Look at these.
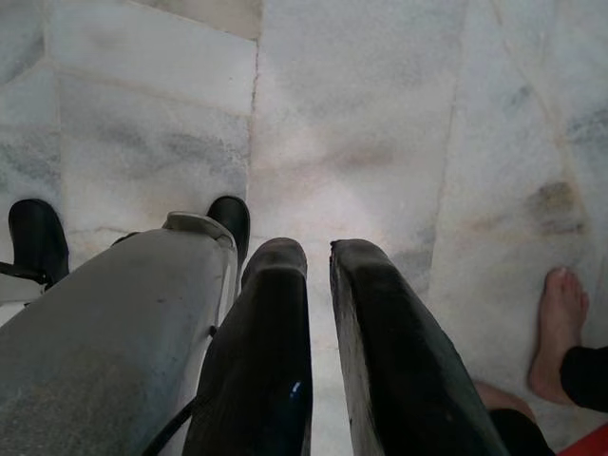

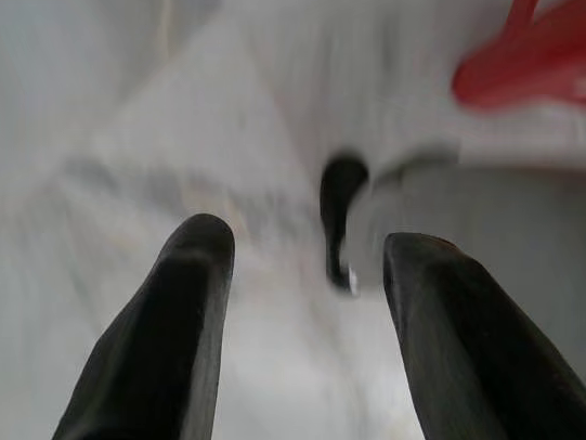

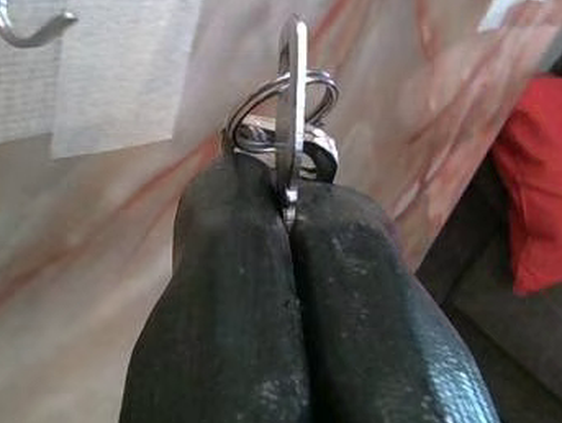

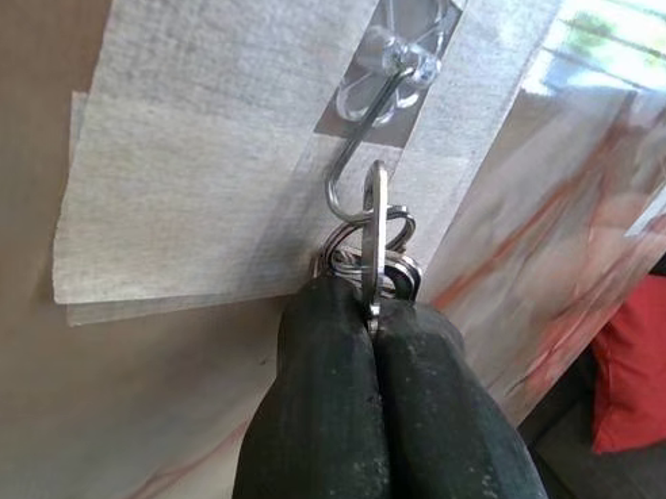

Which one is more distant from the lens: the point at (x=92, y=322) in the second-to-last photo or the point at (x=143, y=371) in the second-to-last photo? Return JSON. {"estimate": "point at (x=92, y=322) in the second-to-last photo"}
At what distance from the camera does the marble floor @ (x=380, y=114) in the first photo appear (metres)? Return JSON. {"estimate_m": 0.626}
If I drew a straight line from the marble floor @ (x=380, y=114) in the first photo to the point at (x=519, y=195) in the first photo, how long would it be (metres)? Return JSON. {"estimate_m": 0.290}
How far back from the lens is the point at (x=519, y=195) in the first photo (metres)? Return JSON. {"estimate_m": 0.672}
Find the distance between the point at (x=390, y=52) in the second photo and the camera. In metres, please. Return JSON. {"estimate_m": 0.607}
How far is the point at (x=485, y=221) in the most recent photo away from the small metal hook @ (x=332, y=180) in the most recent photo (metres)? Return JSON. {"estimate_m": 0.073}
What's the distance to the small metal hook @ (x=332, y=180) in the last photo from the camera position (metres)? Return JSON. {"estimate_m": 0.093}
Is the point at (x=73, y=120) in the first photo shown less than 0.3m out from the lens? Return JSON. {"estimate": false}
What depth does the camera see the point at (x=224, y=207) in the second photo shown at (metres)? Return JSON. {"estimate_m": 0.637}
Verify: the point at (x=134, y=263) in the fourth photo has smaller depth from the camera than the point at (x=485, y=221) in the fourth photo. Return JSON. {"estimate": true}
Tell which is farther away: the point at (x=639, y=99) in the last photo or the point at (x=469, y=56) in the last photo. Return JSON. {"estimate": "point at (x=639, y=99) in the last photo"}
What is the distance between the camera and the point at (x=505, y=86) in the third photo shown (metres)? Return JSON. {"estimate_m": 0.401}
